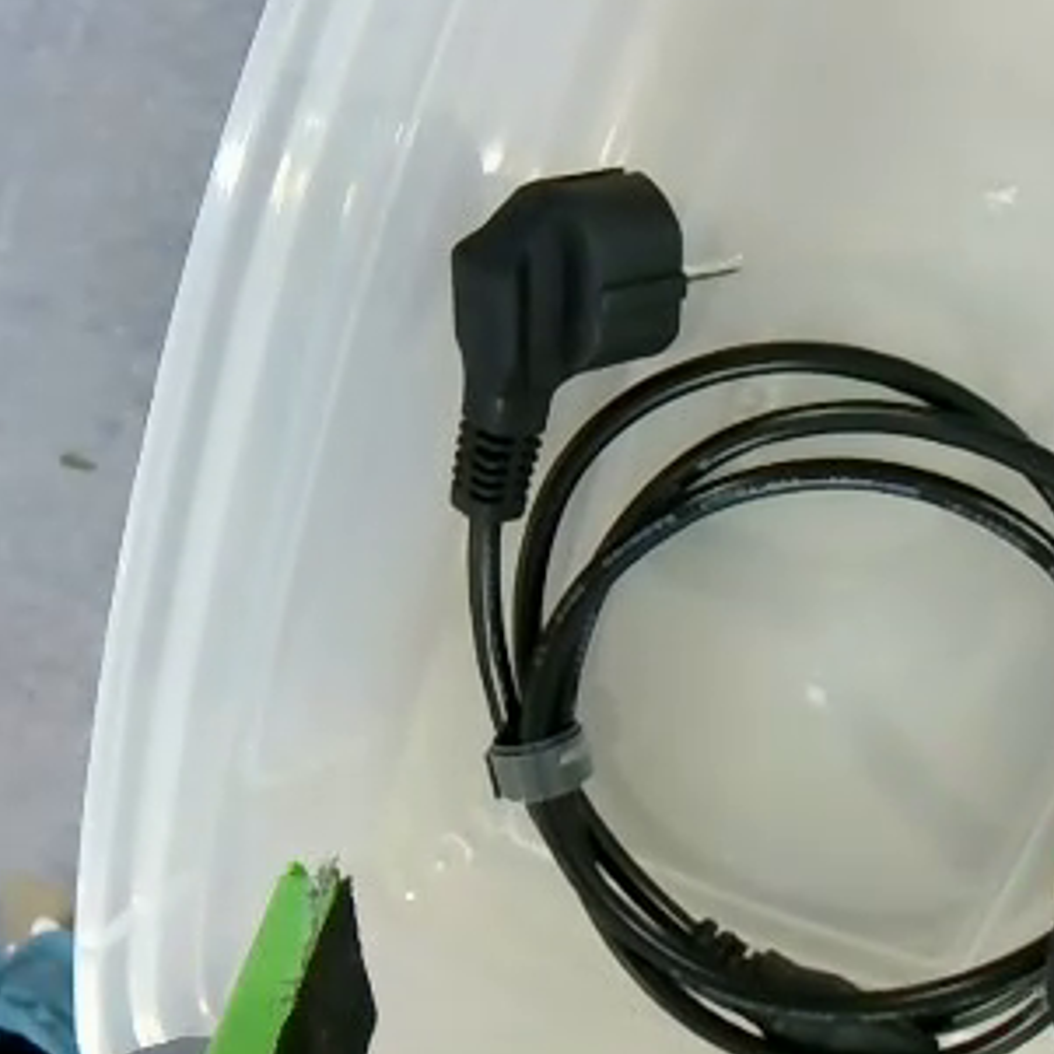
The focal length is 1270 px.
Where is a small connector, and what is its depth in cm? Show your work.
Pixel: (569, 285)
Opposite edges: (460, 344), (670, 344)
Size in the image = 670 - 460 = 210 px
Actual size: about 3.9 cm
Depth = focal length * actual size / size in the image = 1270 * 3.9 / 210 = 23.6 cm
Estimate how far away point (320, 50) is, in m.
0.165
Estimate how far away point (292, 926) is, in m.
0.124
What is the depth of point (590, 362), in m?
0.228
